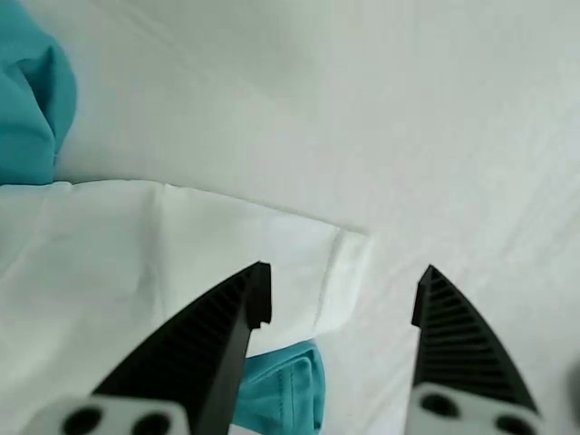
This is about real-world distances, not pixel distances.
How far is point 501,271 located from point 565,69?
0.10 meters

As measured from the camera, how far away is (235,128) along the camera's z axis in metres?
0.20

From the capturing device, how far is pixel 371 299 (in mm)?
217

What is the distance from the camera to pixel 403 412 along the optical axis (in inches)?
9.13

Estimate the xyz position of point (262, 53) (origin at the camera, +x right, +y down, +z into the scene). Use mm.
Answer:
(-13, -76, 189)

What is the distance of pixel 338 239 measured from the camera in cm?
20.9

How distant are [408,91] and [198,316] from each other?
0.14 meters

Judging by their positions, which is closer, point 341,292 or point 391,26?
point 391,26

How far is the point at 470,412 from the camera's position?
73 mm

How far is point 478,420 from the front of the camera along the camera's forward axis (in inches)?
2.80

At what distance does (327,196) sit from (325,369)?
0.318ft

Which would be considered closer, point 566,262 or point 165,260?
point 165,260

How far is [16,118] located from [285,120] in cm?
11.4

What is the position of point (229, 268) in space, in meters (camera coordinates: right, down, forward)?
(-0.029, 0.025, 0.201)

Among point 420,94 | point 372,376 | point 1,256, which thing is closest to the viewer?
point 1,256

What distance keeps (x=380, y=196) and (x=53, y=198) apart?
0.492ft

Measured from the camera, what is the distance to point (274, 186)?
20.3 cm

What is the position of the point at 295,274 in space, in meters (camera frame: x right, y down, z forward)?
(0.003, 0.029, 0.214)

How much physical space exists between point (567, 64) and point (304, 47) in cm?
12.1

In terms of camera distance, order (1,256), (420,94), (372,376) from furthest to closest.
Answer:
(372,376), (420,94), (1,256)

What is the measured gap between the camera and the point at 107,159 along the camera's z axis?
0.662ft

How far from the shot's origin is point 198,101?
19.5 centimetres
